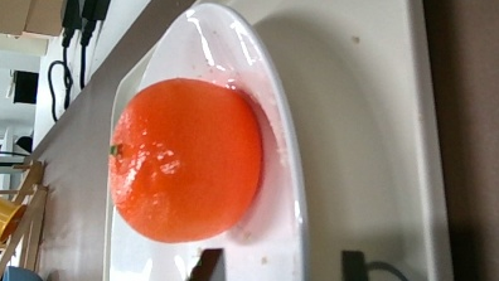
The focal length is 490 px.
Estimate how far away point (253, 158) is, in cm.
21.8
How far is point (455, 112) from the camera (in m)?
0.15
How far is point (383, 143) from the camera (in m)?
0.17
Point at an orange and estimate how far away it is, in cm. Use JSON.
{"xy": [184, 161], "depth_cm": 19.9}
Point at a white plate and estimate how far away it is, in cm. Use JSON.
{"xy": [209, 45], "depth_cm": 24.5}
